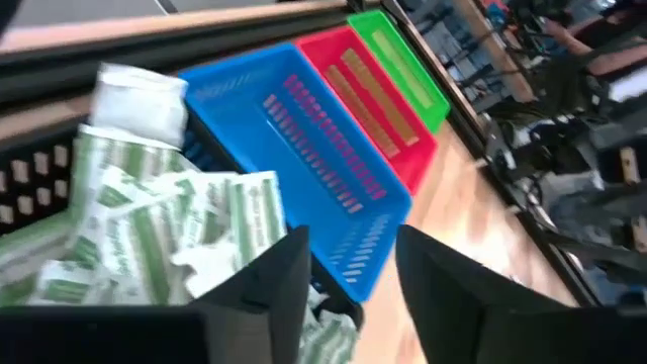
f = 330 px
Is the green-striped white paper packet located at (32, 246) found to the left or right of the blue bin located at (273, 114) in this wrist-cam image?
left
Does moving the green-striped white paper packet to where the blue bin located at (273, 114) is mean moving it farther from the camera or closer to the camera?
farther
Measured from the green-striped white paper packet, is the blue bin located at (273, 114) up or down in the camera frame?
up
